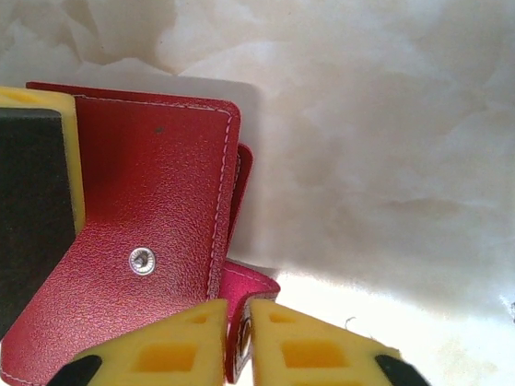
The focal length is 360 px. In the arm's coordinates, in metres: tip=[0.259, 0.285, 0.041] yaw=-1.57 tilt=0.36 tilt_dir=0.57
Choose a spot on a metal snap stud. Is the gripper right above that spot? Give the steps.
Metal snap stud: pixel (142, 259)
Spot straight below the gripper: (256, 271)
Error right in the picture: about -0.034 m
Error up in the picture: about 0.007 m
Picture right, in the arm's axes = (cos(yaw), sin(yaw)) = (cos(-1.57), sin(-1.57)) = (0.001, -1.000)
Picture up, in the arm's axes = (-sin(yaw), cos(yaw)) = (1.000, 0.001)
Move = error right * picture right + error up * picture up = -0.034 * (0.001, -1.000) + 0.007 * (1.000, 0.001) = (0.007, 0.034) m
New position = tip + move = (0.259, 0.285) + (0.007, 0.034) = (0.266, 0.319) m
Distance to move = sqrt(0.007^2 + 0.034^2) = 0.035 m
Lined up (within 0.02 m)? 0.035 >= 0.02, so no
